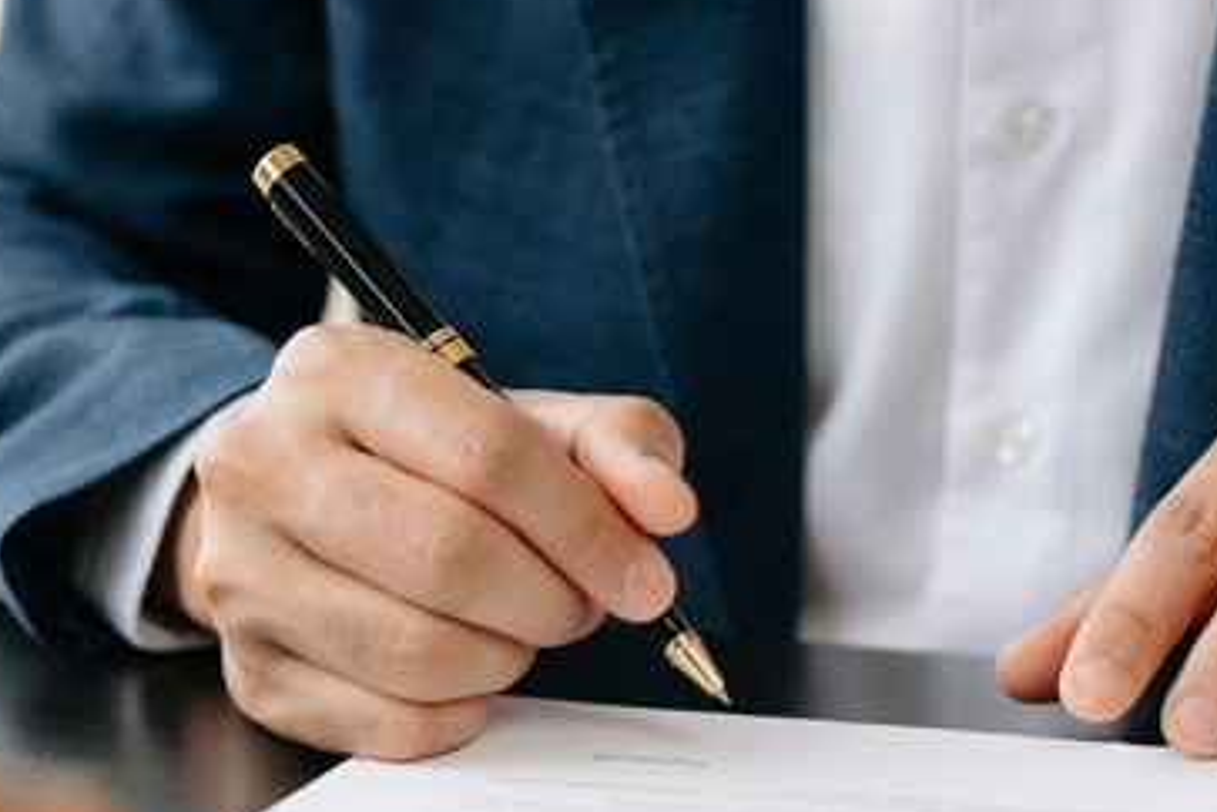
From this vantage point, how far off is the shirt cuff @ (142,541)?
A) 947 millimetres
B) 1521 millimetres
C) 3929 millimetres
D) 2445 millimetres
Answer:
A) 947 millimetres
